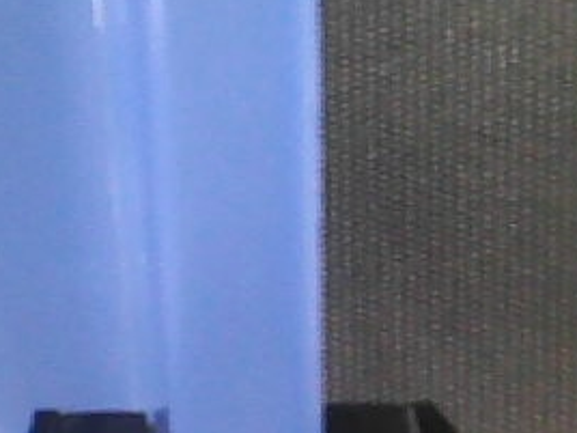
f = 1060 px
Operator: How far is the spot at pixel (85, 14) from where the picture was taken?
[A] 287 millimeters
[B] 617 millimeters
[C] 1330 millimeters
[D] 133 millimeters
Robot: D
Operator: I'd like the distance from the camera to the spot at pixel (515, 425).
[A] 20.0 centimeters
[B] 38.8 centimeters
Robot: A
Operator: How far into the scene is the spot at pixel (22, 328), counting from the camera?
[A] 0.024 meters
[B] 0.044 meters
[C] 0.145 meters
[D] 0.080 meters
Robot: C
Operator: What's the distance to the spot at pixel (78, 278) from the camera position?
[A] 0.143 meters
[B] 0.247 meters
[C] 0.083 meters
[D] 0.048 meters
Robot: A
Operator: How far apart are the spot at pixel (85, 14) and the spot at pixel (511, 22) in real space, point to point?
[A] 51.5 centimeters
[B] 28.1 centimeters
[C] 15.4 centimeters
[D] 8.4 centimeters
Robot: D
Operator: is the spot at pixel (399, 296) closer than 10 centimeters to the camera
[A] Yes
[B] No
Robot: B
